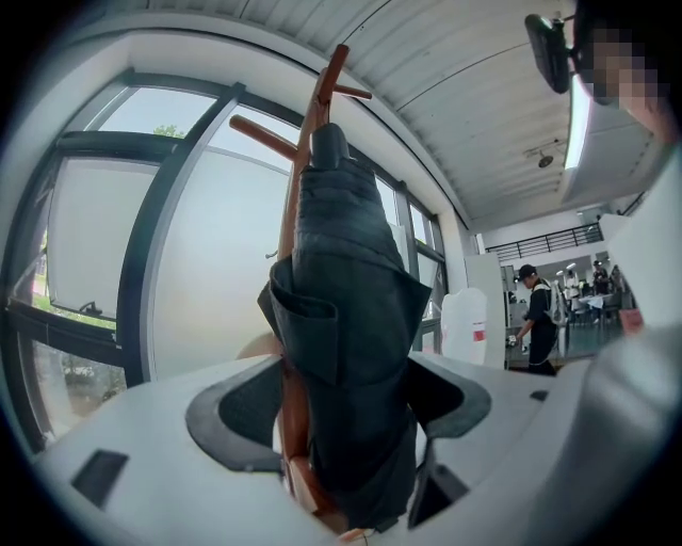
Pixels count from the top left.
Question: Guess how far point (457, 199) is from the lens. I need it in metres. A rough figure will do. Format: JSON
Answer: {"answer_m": 1.8}

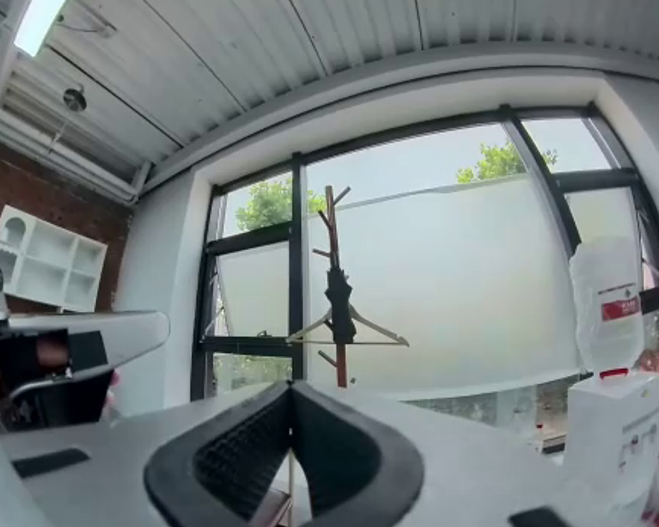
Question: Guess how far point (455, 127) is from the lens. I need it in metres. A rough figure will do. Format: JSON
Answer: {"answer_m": 1.5}

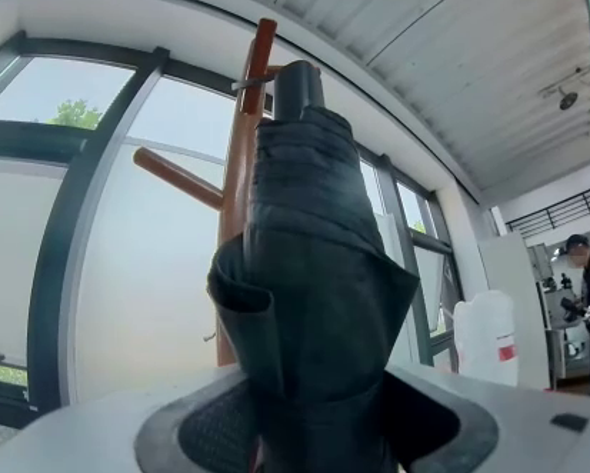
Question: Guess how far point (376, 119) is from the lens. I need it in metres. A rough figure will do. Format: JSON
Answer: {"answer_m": 1.3}

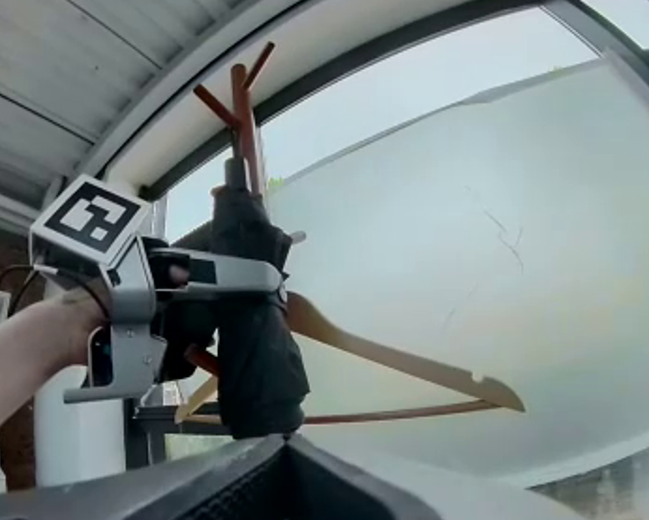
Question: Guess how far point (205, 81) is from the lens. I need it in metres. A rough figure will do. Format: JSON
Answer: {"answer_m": 1.2}

